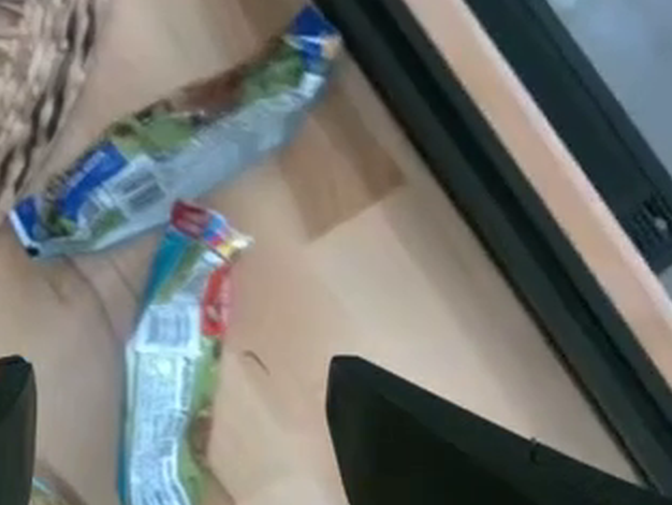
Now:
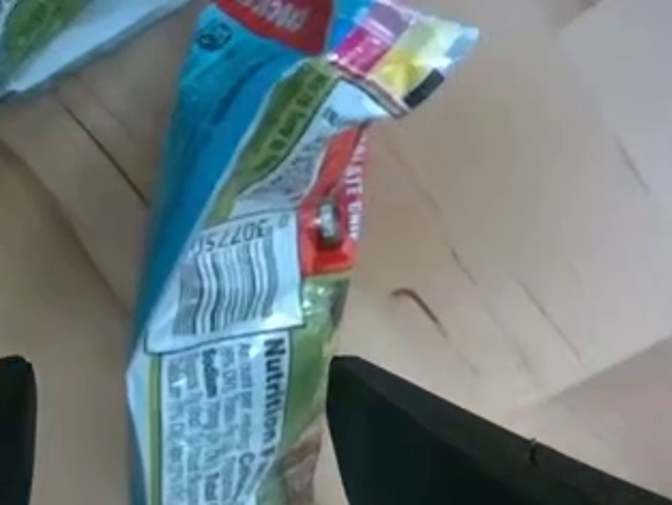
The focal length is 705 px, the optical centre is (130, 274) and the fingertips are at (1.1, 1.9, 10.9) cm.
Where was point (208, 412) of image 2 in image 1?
[157, 385]
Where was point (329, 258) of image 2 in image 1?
[213, 328]
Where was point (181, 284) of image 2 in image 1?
[149, 323]
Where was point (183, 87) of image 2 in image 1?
[157, 251]
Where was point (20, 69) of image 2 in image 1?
[97, 241]
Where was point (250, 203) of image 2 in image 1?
[178, 291]
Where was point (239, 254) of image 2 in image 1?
[174, 316]
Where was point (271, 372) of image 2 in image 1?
[185, 374]
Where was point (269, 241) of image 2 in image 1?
[187, 314]
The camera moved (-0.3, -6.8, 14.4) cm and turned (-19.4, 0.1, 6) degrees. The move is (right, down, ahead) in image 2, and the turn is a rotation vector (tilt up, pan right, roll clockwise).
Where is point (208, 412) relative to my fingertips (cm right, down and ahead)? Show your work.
In image 1: (157, 385)
Lens distortion: small
With the camera's turn undone = (157, 385) rotated by (19.4, -0.1, -6) degrees = (155, 141)
Disparity in y = 141 - 412 = -271 px
Pixels from centre = 141 - 274 = -133 px
Depth = (focal length × move down - pixels from centre × move ahead) / disparity = (705 × (-6.8) - (-133) × 14.4) / (-271) = (-4794 - (-1915.2)) / (-271) = -2878.8 / (-271) = 10.6 cm
Right of the camera = (x - centre x) × depth / focal length = (208 - 130) × 10.6 / 705 = 1.2 cm
Down from the camera = (y - centre y) × depth / focal length = (412 - 274) × 10.6 / 705 = 2.1 cm
From the fingertips = (right, down, depth) - fingertips = (1.2, 2.1, 10.6) - (1.1, 1.9, 10.9) = (0.1, 0.2, -0.3) cm
Would the fingertips close on that exact spot? yes
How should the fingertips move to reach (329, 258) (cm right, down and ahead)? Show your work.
In image 1: (213, 328)
Lens distortion: small
With the camera's turn undone = (213, 328) rotated by (19.4, -0.1, -6) degrees = (207, 76)
Disparity in y = 76 - 258 = -182 px
Pixels from centre = 76 - 274 = -198 px
Depth = (focal length × move down - pixels from centre × move ahead) / disparity = (705 × (-6.8) - (-198) × 14.4) / (-182) = (-4794 - (-2851.2)) / (-182) = -1942.8 / (-182) = 10.7 cm
Right of the camera = (x - centre x) × depth / focal length = (329 - 130) × 10.7 / 705 = 3.0 cm
Down from the camera = (y - centre y) × depth / focal length = (258 - 274) × 10.7 / 705 = -0.2 cm
From the fingertips = (right, down, depth) - fingertips = (3.0, -0.2, 10.7) - (1.1, 1.9, 10.9) = (1.9, -2.1, -0.2) cm
Would the fingertips close on that exact spot? no
